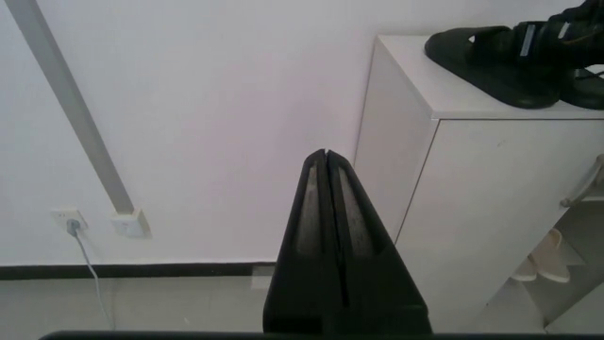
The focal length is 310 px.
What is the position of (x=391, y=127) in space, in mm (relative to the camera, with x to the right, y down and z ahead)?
(123, -66, 420)

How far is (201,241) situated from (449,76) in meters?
0.676

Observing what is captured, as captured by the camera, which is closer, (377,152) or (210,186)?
(377,152)

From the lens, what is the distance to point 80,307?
2.655ft

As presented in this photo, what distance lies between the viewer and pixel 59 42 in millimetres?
480

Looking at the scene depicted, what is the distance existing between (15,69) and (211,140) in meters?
0.332

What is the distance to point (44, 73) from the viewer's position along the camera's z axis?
0.493 m

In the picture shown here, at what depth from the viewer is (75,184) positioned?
652 millimetres

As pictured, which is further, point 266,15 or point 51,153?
point 51,153

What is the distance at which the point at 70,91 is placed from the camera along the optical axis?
0.516m

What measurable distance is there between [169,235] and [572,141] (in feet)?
2.595

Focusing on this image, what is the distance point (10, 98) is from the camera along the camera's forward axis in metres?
0.529

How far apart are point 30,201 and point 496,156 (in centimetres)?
89.7

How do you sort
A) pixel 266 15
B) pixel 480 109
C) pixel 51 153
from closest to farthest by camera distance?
pixel 480 109 < pixel 266 15 < pixel 51 153

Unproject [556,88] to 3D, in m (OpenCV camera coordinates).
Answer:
(0.262, -0.089, 0.309)

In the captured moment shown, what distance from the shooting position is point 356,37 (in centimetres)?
49.9

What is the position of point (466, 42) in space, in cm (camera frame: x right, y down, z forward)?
(20.4, -16.4, 37.3)

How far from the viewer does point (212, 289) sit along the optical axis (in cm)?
85.4

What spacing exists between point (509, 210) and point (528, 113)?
0.152m

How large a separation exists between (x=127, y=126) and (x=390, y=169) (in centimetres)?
48.3

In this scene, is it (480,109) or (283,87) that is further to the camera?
(283,87)

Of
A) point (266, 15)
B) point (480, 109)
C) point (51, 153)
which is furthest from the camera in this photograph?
point (51, 153)

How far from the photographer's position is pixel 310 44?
1.651 feet
